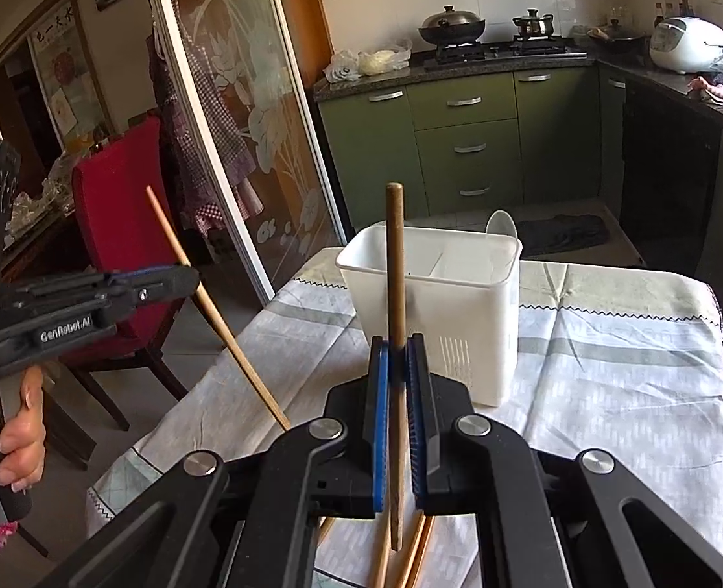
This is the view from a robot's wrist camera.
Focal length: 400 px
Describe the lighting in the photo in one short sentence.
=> The scene is lit by soft daylight, with the area on the left darker than the tabletop.
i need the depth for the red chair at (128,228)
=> about 98.6 centimeters
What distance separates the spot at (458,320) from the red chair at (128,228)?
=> about 102.9 centimeters
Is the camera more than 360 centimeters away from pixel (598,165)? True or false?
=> false
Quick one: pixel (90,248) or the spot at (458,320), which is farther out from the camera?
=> pixel (90,248)
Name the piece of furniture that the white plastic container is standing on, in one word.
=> Table
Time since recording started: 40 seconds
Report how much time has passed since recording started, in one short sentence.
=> 40 seconds have passed since recording started.
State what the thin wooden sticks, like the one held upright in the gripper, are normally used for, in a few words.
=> Picking up food to eat
